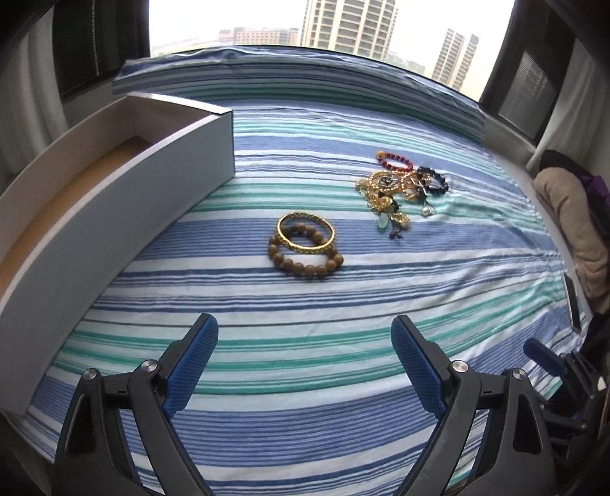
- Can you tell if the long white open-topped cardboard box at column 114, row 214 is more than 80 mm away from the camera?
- Yes.
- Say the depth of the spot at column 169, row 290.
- 198 mm.
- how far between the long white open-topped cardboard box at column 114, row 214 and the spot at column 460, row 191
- 518 mm.
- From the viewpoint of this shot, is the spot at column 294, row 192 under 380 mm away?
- Yes.
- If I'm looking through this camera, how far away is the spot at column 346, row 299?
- 220 mm.
